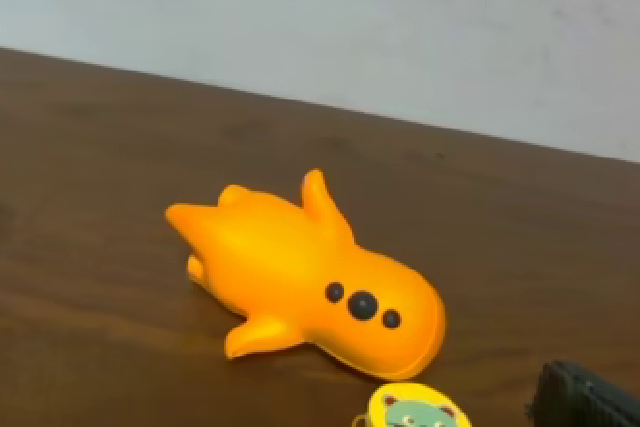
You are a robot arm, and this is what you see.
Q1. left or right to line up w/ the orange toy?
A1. Right.

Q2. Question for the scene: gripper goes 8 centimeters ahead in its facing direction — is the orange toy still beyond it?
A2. Yep.

